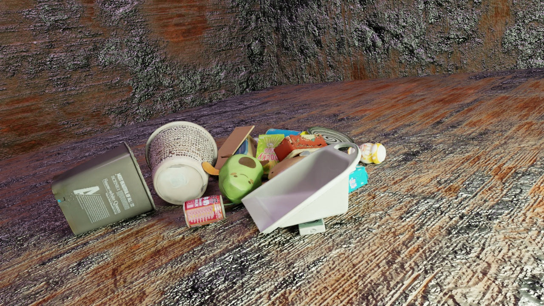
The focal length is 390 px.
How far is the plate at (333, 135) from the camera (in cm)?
142.7
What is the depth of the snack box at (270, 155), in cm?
124.1
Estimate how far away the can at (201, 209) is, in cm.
96.1
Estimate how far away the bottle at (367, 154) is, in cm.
118.4
